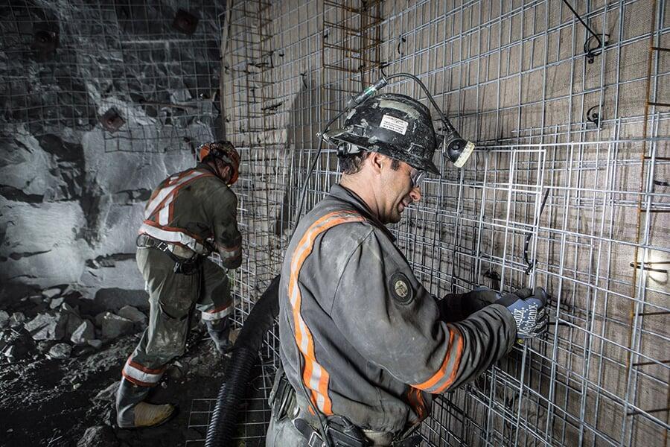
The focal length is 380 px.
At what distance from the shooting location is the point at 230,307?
12.4 ft

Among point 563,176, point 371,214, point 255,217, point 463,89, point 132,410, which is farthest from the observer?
point 255,217

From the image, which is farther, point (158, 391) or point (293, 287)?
point (158, 391)

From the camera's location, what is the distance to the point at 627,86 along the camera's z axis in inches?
56.3

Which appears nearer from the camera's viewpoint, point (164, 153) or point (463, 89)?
point (463, 89)

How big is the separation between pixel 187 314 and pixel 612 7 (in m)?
3.24

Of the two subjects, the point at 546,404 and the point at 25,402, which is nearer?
the point at 546,404

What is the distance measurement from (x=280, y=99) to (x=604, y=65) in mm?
2906

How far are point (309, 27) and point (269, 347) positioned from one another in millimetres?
2966

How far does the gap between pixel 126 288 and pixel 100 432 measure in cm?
228

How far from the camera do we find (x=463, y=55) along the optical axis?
2.07 metres

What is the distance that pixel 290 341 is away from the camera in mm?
1354

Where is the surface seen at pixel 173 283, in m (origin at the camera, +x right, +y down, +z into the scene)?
(-1.29, 0.48, 3.02)

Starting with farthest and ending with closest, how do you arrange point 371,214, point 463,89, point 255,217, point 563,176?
point 255,217
point 463,89
point 563,176
point 371,214

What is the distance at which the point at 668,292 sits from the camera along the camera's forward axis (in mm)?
1307

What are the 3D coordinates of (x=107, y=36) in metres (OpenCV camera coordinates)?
(-2.70, -2.22, 4.49)

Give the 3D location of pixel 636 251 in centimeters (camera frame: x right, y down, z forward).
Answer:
(90, 8, 113)

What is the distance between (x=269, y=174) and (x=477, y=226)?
2410 millimetres

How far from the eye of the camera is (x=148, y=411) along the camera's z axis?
9.62ft

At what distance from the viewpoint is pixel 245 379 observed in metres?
2.74

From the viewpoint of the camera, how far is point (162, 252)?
2988 mm

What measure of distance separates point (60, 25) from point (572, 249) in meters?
5.54

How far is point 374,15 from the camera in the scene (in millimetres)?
2715
